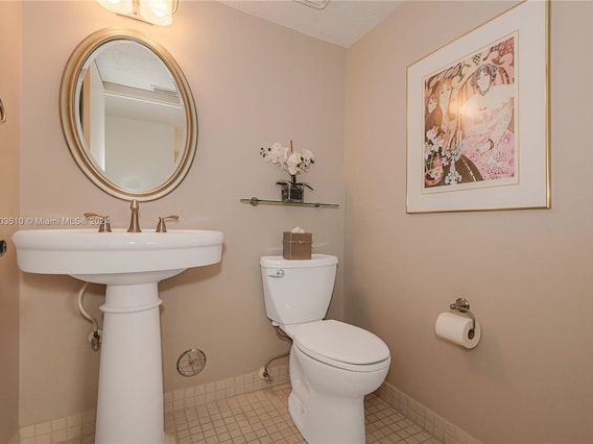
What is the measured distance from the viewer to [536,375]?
3.63ft

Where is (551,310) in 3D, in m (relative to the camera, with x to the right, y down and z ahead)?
(0.88, 0.31, 1.07)

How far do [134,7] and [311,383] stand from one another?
6.15ft

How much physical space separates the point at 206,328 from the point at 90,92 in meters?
1.26

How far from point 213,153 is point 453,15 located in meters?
1.31

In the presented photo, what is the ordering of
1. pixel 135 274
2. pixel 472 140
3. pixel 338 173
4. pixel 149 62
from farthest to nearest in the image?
1. pixel 338 173
2. pixel 149 62
3. pixel 472 140
4. pixel 135 274

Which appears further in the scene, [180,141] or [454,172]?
[180,141]

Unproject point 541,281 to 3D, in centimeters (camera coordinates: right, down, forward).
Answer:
(87, 21, 109)

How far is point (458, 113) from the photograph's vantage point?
1370 mm

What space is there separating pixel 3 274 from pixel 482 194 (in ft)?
6.17

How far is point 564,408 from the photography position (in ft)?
3.39

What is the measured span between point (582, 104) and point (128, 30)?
187cm

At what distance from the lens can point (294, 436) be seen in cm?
145

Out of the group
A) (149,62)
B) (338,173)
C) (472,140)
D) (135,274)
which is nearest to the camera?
(135,274)

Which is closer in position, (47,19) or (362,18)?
(47,19)

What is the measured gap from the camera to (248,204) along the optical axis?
1796 millimetres

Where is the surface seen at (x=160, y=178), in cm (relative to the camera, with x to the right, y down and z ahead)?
(-66, -21, 159)

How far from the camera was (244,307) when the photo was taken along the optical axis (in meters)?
1.80

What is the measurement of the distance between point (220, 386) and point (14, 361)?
2.94ft

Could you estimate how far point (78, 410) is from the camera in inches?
57.9

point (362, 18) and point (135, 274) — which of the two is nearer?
point (135, 274)

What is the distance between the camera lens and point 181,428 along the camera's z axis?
1516 mm

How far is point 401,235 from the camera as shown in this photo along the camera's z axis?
166cm
